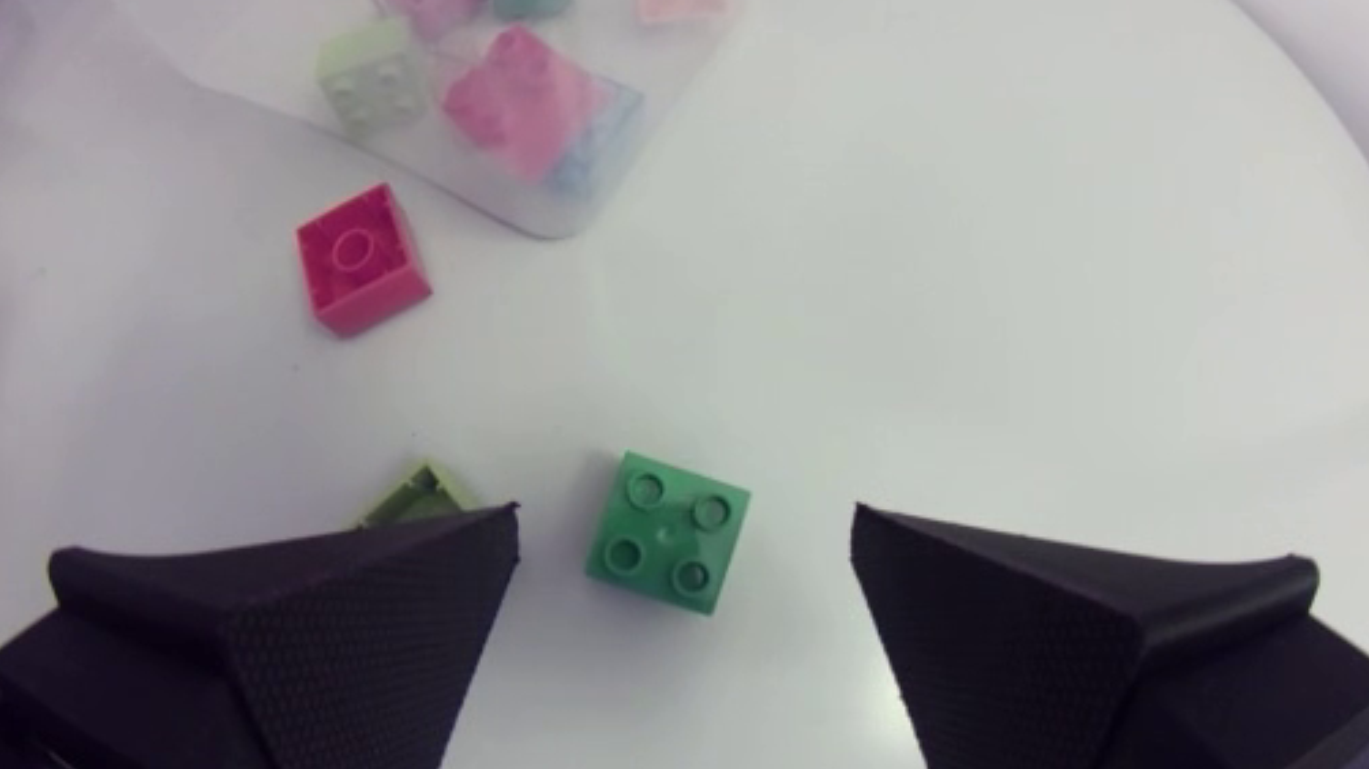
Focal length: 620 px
1. Sweeping the gripper from the image's left edge toward its right edge, which object does it meet first, the green brick at x=672, y=516 or the pink brick at x=355, y=241?
the pink brick
2. Cutting a strip off one side of this photo to lose the pink brick at x=355, y=241 but keep the green brick at x=672, y=516, which side should I cut, left or right?
left
